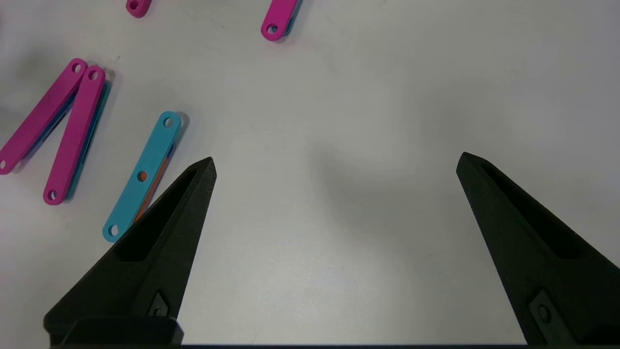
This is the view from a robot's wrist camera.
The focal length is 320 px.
How about the blue strip at pixel x=162, y=138, does it exceed 10mm across?
Answer:
yes
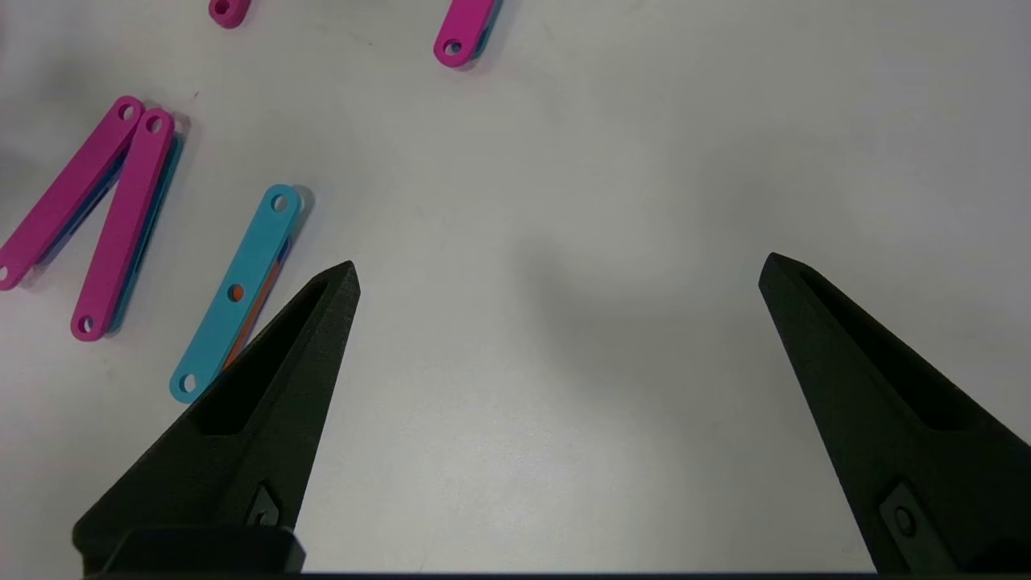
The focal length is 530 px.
How about the pink plastic strip at pixel x=151, y=139, does it exceed 9mm across?
Answer:
yes
